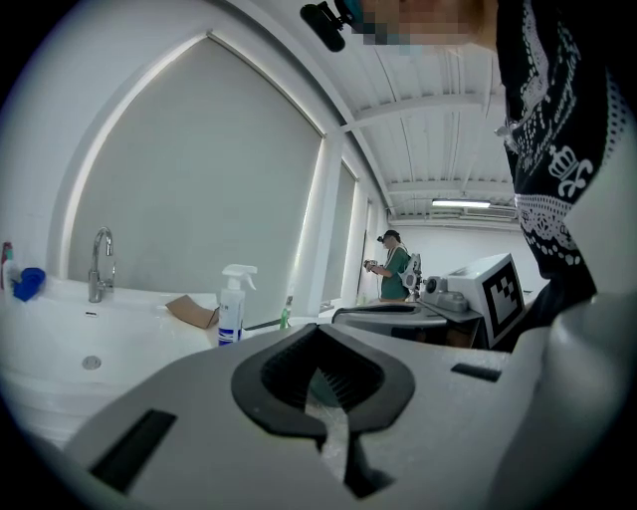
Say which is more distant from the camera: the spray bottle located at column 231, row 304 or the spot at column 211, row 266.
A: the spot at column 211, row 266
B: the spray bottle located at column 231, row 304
A
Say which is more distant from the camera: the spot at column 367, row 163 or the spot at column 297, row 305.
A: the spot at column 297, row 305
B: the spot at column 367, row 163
B
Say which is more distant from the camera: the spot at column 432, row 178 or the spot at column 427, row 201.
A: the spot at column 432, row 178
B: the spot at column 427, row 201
B
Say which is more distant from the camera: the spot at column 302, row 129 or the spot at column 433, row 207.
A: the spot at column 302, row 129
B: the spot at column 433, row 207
B
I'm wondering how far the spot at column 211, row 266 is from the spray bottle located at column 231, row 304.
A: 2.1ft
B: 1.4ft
A
